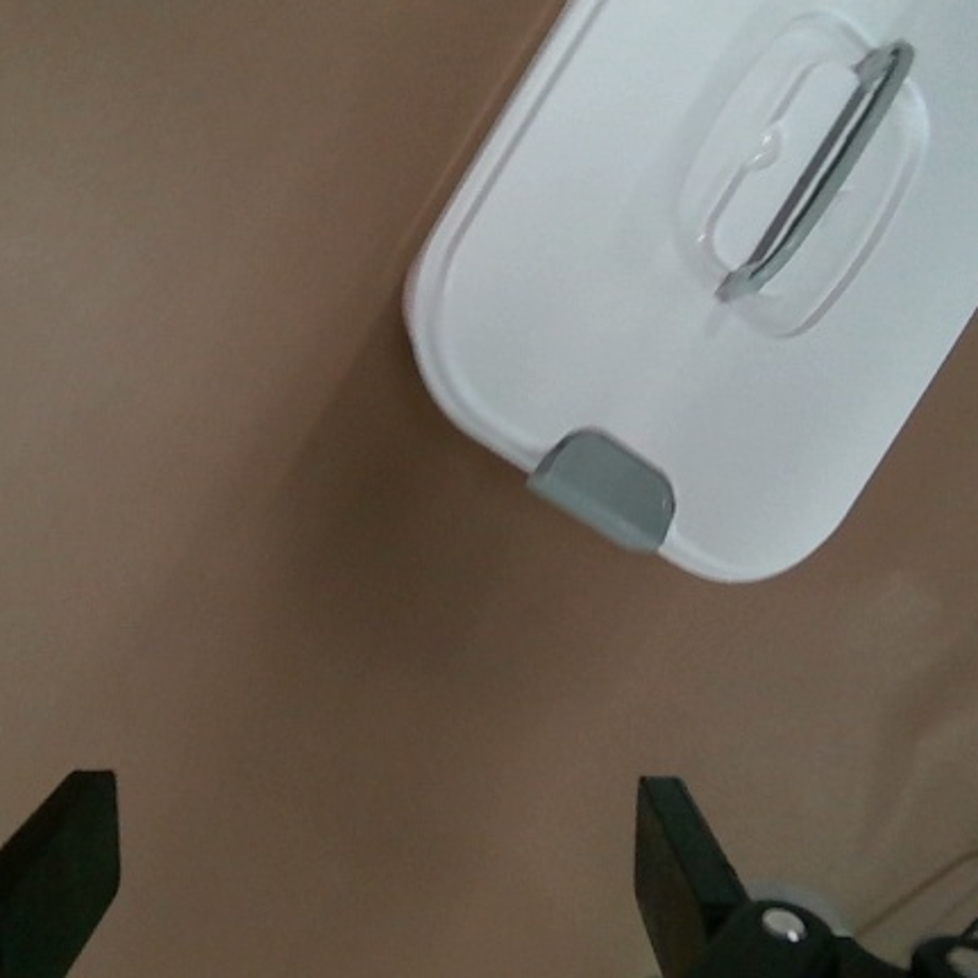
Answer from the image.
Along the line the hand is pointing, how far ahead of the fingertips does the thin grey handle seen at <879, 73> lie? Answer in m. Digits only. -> 0.219
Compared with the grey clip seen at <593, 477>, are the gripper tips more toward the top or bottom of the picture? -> Bottom.
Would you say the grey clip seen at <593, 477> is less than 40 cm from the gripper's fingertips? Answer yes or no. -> Yes.
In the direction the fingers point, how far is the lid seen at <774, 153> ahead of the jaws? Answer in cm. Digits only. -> 21.6
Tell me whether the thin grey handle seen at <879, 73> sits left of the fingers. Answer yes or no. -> No.
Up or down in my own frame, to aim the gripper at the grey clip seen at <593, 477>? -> up
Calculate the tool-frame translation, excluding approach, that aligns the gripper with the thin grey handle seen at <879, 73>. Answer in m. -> 0.195 right, 0.207 up
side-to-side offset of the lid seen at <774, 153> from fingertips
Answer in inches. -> 5.9 right
